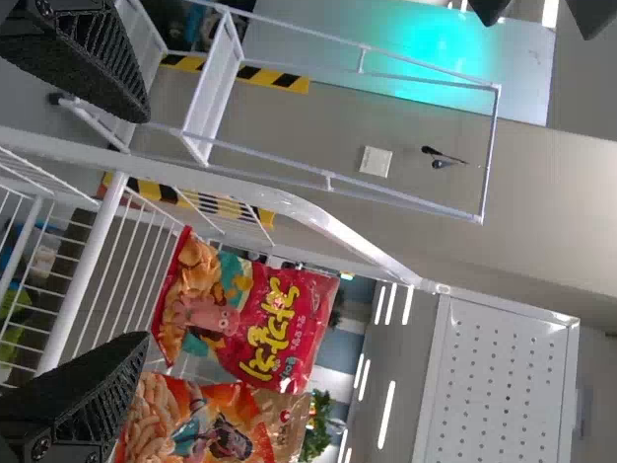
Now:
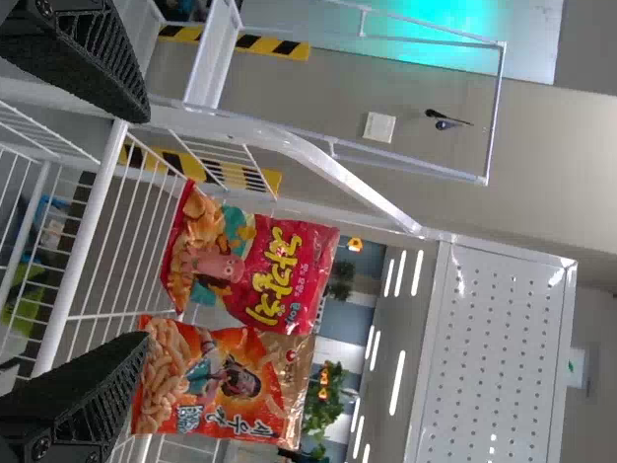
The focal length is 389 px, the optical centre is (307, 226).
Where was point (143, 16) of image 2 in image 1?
[146, 43]
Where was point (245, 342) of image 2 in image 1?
[237, 399]
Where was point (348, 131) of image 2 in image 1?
[345, 165]
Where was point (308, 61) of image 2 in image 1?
[308, 94]
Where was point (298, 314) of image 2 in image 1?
[293, 369]
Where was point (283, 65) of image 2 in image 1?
[282, 97]
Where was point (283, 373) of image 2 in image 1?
[276, 435]
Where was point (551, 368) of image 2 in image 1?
[554, 433]
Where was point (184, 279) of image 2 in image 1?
[176, 330]
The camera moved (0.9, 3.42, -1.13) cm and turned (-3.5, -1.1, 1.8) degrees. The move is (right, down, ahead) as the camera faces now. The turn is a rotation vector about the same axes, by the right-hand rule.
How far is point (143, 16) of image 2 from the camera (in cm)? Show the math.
Same point in image 1: (146, 43)
Lens distortion: small
Corrected for the turn = (146, 43) rotated by (3.5, 1.1, -1.8) degrees = (144, 20)
Shift in y = 20 − 16 = 4 px, too small to triangulate
Depth ≈ 166.4 cm
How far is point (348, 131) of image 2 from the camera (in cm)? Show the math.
Same point in image 1: (345, 165)
Lens distortion: small
Corrected for the turn = (345, 165) rotated by (3.5, 1.1, -1.8) degrees = (351, 139)
Shift in y = 139 − 131 = 8 px, too small to triangulate
Depth ≈ 165.4 cm
